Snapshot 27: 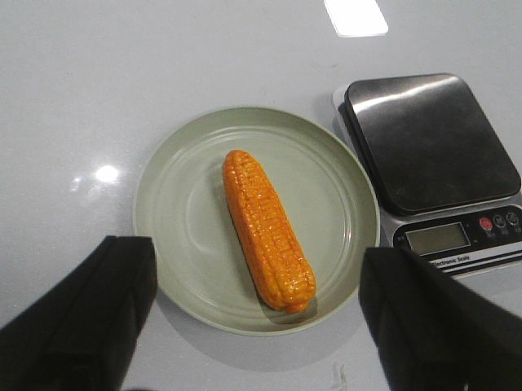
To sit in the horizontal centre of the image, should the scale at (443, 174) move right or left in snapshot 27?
left
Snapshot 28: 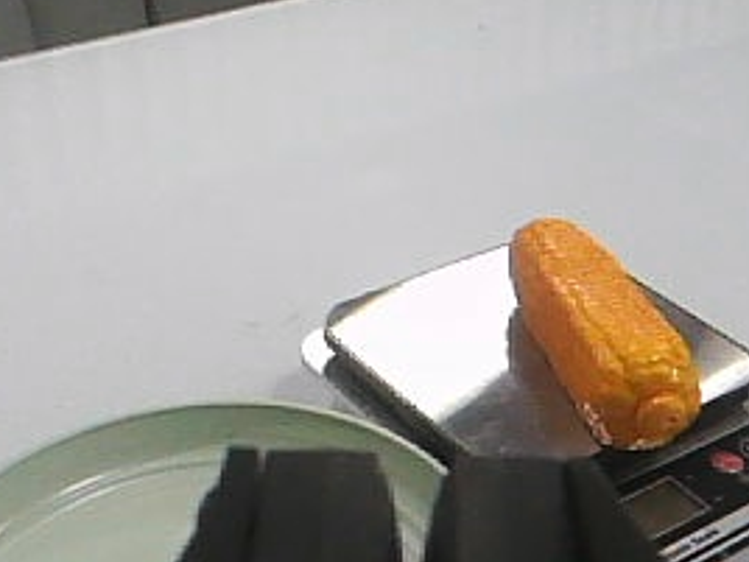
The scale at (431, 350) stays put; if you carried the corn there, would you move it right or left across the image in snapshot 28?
left
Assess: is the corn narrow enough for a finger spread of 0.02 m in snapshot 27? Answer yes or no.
No.
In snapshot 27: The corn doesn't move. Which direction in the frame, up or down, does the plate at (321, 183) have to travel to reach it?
down
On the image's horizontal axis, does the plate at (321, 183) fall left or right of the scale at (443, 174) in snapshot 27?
left
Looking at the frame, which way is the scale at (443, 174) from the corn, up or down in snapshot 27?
up
